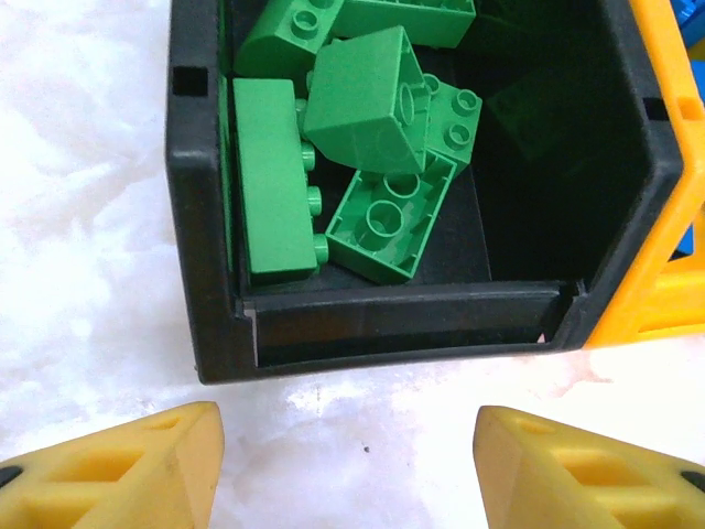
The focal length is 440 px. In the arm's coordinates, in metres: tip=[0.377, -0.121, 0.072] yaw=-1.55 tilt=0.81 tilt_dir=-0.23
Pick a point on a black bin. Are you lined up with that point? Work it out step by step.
Black bin: at (397, 320)
Where the gripper would land, going straight down: (306, 420)
Error right in the image ≈ 0.018 m
Error up in the image ≈ 0.028 m
Image right, in the arm's axes = (cos(yaw), sin(yaw)) = (cos(-1.55), sin(-1.55)) = (0.021, -1.000)
Image up, in the arm's axes = (-sin(yaw), cos(yaw)) = (1.000, 0.021)
Move = error right × image right + error up × image up = 0.018 × (0.021, -1.000) + 0.028 × (1.000, 0.021) = (0.028, -0.017) m
Goal = tip + move = (0.377, -0.121) + (0.028, -0.017) = (0.405, -0.138) m
Length of the move = √(0.028² + (-0.017)²) = 0.033 m
Lined up (within 0.02 m)? 0.033 ≥ 0.02, so no
